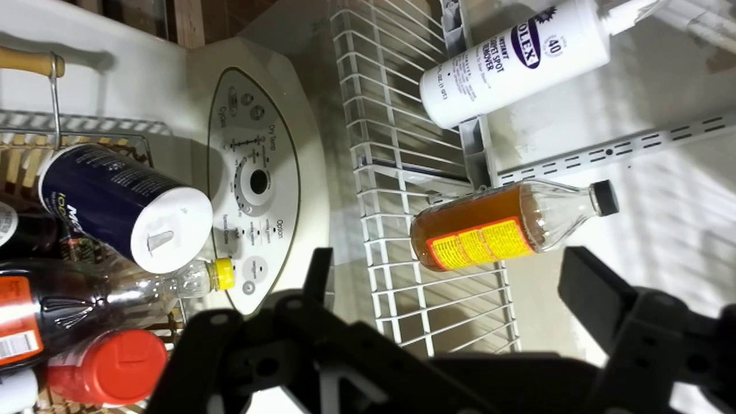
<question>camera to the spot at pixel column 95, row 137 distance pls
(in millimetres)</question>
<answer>About 513 millimetres.</answer>
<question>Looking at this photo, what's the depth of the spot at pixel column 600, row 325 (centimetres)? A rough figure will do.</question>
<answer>About 13 centimetres.</answer>
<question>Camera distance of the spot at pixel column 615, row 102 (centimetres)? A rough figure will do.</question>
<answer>About 56 centimetres.</answer>
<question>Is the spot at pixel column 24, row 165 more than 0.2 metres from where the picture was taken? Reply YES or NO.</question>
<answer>YES.</answer>
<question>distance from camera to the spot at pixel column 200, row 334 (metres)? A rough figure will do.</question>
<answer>About 0.10 metres.</answer>
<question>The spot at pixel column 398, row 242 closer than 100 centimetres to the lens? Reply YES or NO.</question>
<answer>YES.</answer>
